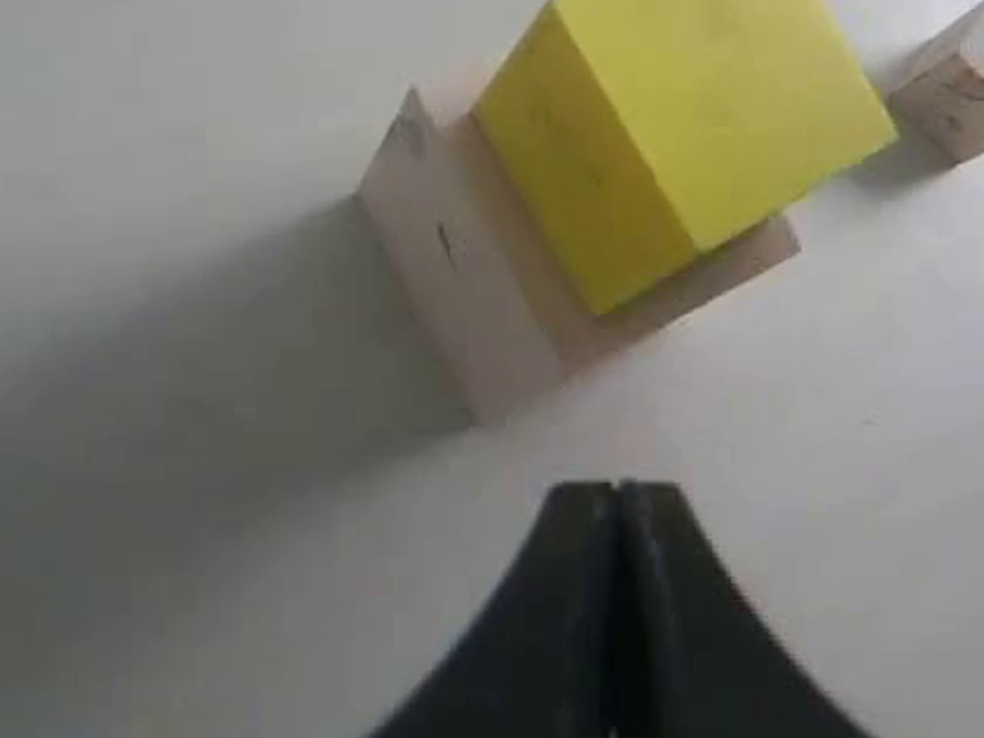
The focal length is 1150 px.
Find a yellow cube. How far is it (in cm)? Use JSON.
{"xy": [682, 92], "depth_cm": 23.6}
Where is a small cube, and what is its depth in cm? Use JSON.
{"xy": [980, 85], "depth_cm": 40.9}
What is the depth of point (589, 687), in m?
0.080
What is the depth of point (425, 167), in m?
0.292
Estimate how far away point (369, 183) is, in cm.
33.5
